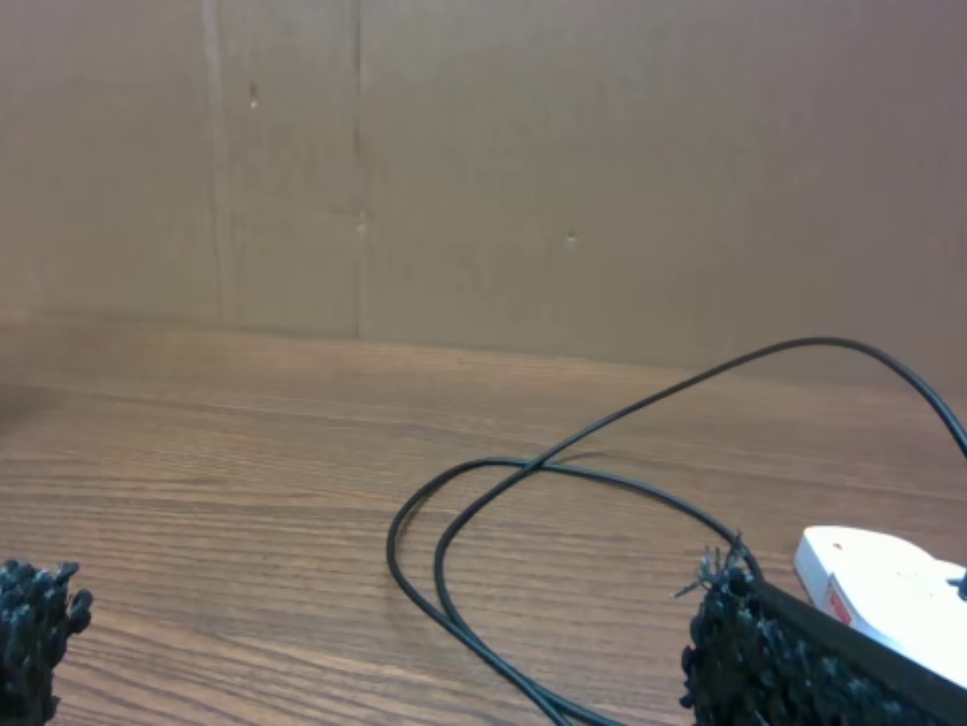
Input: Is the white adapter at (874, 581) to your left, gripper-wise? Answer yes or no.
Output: no
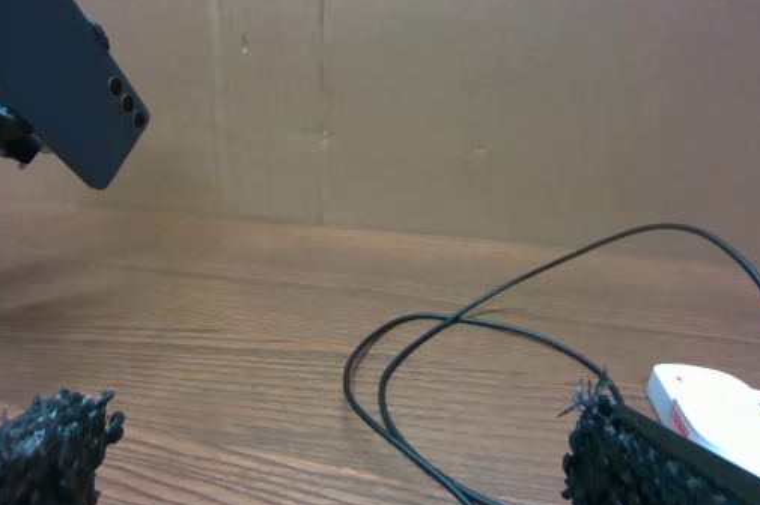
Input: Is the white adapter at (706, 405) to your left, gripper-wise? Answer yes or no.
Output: no
